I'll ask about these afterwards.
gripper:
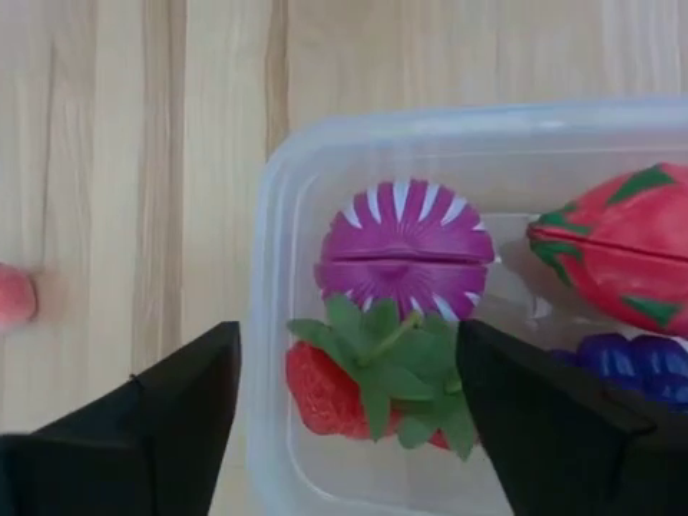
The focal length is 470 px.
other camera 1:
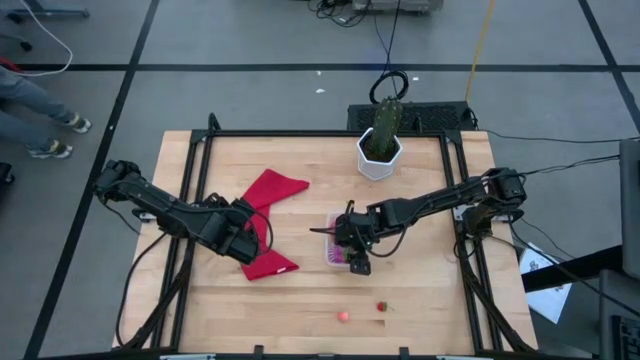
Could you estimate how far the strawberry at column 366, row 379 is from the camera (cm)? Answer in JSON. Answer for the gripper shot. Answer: {"answer_cm": 12.9}
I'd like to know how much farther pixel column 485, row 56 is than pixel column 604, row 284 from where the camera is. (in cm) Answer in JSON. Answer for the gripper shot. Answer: {"answer_cm": 4.8}
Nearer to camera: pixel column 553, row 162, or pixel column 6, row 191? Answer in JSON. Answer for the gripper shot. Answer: {"answer": "pixel column 553, row 162"}
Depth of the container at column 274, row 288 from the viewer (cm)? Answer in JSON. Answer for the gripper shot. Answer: {"answer_cm": 18.6}
